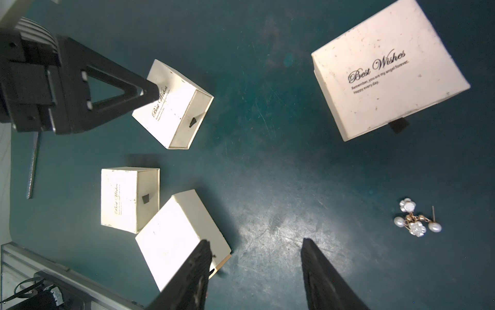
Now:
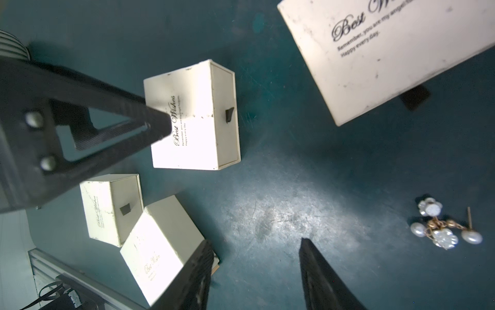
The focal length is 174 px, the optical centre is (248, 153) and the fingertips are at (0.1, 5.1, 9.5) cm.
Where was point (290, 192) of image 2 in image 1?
[302, 191]
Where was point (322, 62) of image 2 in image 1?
[340, 95]
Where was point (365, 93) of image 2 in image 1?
[368, 118]
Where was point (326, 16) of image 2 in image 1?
[345, 66]
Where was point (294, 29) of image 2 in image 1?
[322, 71]
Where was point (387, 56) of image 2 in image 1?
[383, 97]
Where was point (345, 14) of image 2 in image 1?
[357, 67]
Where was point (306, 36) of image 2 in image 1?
[331, 76]
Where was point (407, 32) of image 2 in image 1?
[395, 85]
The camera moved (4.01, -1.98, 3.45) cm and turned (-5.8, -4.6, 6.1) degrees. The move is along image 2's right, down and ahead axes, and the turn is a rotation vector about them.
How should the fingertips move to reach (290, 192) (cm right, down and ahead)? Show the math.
In image 1: (302, 191)
Lens distortion: small
Without the rotation = (302, 191) rotated by (5.8, 4.6, -6.1) degrees = (320, 167)
Disparity in x = 320 − 290 = 30 px
Pixels from centre = 320 − 248 = 72 px
Depth = (focal length × move right − pixels from centre × move ahead) / disparity = (174 × 4.01 − 72 × 3.45) / 30 = (697.74 − 248.4) / 30 = 449.34 / 30 = 15.0 cm
Right of the camera ≈ 3.7 cm
Down from the camera ≈ 3.2 cm
Offset = (right, down, depth) − fingertips = (3.7, 3.2, 15.0) − (0.1, 5.1, 9.5) = (3.6, -1.9, 5.5) cm
Between the fingers? no
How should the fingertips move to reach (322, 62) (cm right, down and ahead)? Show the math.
In image 1: (340, 95)
Lens distortion: small
Without the rotation = (340, 95) rotated by (5.8, 4.6, -6.1) degrees = (355, 60)
Disparity in x = 355 − 322 = 33 px
Pixels from centre = 355 − 248 = 107 px
Depth = (focal length × move right − pixels from centre × move ahead) / disparity = (174 × 4.01 − 107 × 3.45) / 33 = (697.74 − 369.15) / 33 = 328.59 / 33 = 10.0 cm
Right of the camera ≈ 4.3 cm
Down from the camera ≈ -4.8 cm
Offset = (right, down, depth) − fingertips = (4.3, -4.8, 10.0) − (0.1, 5.1, 9.5) = (4.2, -9.9, 0.5) cm
Between the fingers? no
